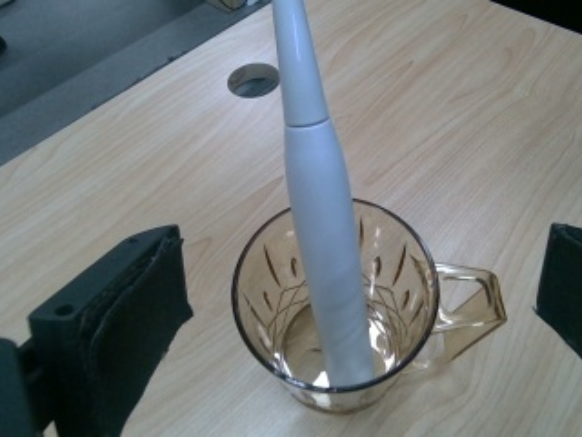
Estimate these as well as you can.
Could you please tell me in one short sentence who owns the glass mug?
I'm sorry, but I can't tell who owns the mug from the photo.
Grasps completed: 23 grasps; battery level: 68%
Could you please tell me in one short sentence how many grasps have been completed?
So far, 23 grasps have been completed.
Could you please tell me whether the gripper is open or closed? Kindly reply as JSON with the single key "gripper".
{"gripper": "open"}
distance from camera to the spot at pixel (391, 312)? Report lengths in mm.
217 mm
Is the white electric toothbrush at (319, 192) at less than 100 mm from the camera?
No
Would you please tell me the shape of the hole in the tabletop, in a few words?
Round.
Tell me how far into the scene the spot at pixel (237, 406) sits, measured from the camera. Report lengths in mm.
221 mm
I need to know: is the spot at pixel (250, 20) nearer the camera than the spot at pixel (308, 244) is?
No
